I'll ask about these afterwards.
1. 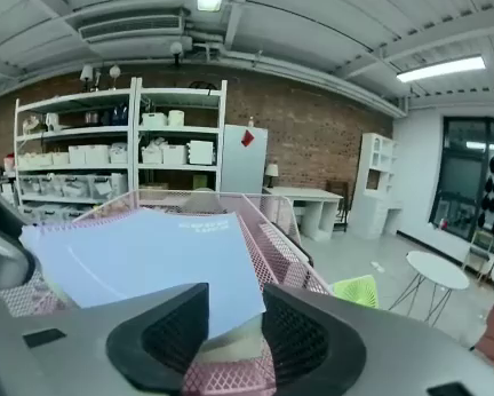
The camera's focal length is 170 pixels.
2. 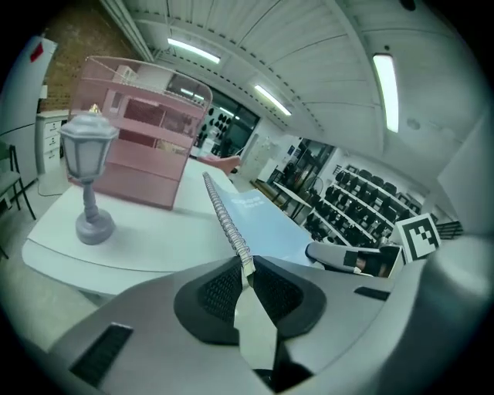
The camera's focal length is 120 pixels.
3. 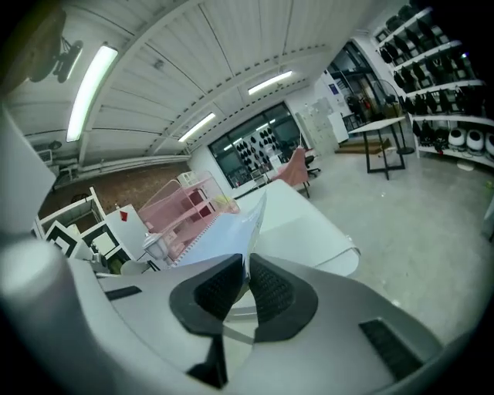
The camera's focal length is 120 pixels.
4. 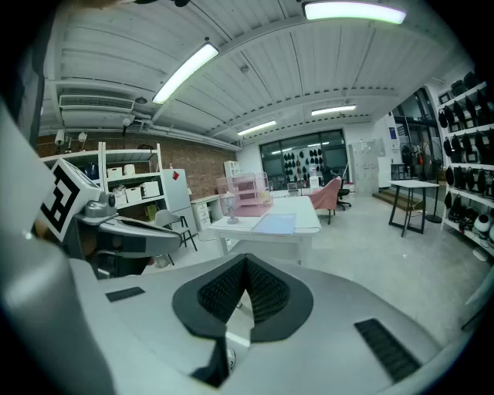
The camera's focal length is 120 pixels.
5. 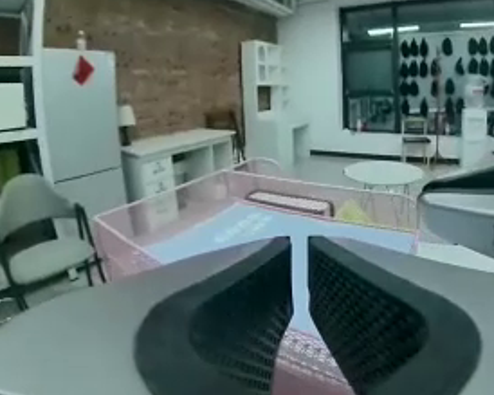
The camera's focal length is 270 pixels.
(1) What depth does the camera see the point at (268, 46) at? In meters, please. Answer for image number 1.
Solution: Looks like 2.12 m.
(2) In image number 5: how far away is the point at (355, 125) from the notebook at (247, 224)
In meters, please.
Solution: They're about 4.44 m apart.
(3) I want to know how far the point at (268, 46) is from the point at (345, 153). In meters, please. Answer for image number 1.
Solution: Straight line: 2.33 m.
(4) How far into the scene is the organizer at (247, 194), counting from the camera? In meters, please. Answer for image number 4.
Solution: It's 0.74 m away.
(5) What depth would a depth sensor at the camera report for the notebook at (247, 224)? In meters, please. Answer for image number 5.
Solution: It's 0.40 m away.
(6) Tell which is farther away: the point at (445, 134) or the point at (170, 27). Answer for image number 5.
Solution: The point at (445, 134), by depth.
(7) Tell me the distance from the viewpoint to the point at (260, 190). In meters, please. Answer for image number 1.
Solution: The depth is 2.18 m.
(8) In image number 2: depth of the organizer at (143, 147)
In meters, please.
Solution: Roughly 0.17 m from the viewpoint.
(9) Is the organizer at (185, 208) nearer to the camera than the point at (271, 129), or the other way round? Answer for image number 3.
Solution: Should be the organizer at (185, 208).
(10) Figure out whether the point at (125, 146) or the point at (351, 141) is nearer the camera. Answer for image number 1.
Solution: Closer: the point at (125, 146)
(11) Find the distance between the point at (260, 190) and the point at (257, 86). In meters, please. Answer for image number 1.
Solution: It's about 1.67 m.
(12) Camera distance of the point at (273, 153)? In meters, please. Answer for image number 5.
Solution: 3.83 m, roughly.
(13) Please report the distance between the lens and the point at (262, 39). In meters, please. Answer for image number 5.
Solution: Maybe 3.97 m.
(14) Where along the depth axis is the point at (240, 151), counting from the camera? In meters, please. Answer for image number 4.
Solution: 5.30 m.
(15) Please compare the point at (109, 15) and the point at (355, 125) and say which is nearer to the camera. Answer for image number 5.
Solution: Looks like the point at (109, 15).
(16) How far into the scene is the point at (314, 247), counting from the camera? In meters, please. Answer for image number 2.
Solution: Approximately 0.15 m.
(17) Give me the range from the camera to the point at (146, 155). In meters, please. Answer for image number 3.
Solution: About 2.76 m from the camera.
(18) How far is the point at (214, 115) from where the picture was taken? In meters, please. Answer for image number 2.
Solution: About 3.66 m.
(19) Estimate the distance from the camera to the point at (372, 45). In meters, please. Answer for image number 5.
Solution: 3.60 m, roughly.
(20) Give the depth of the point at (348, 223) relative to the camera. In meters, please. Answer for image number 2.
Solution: I'd say 1.92 m.
